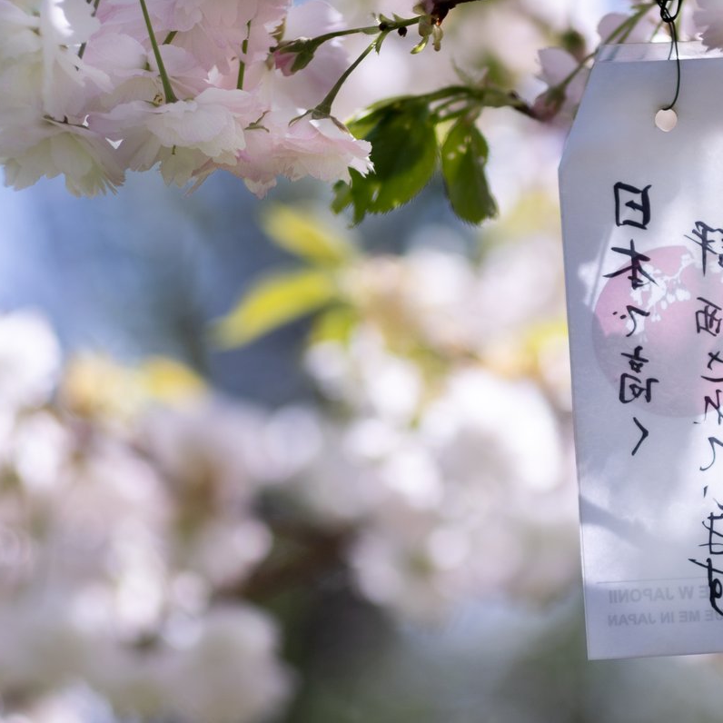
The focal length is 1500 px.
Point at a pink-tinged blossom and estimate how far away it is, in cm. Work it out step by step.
Pixel: (181, 133)
Endpoints: (95, 129), (259, 112)
Size in pixels = √((259 − 95)² + (129 − 112)²) = 165 px
Real size ≈ 3.9 cm
Distance from the camera = focal length × real size / size in pixels = 1500 × 3.9 / 165 = 35.5 cm
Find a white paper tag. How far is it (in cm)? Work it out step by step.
Pixel: (682, 362)
Endpoints: (660, 44), (699, 650)
Size in pixels = √((699 − 660)² + (650 − 44)²) = 607 px
Real size ≈ 15.9 cm
Distance from the camera = focal length × real size / size in pixels = 1500 × 15.9 / 607 = 39.3 cm
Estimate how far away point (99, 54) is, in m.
0.363
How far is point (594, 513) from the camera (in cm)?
39.0
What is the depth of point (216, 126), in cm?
35.3
